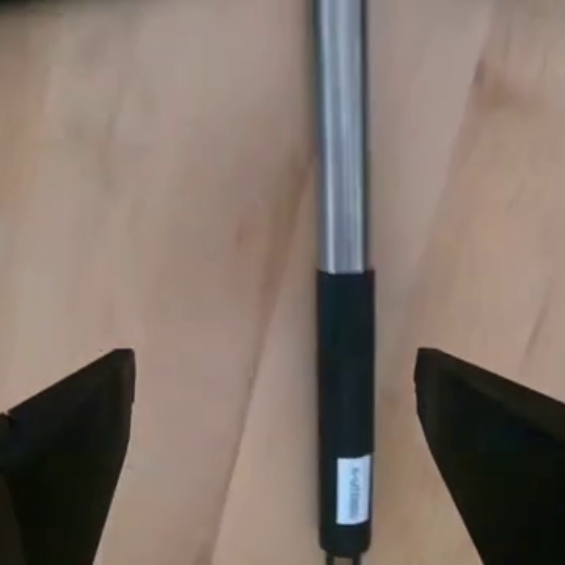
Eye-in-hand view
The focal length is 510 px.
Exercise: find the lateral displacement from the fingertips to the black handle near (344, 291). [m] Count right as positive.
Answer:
0.028
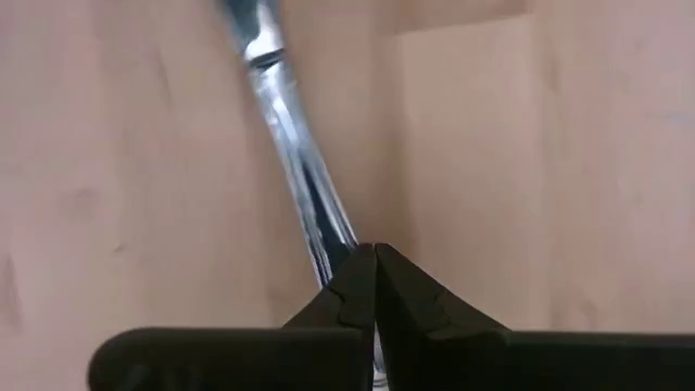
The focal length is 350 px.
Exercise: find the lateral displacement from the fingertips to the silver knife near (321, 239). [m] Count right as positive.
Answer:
-0.018
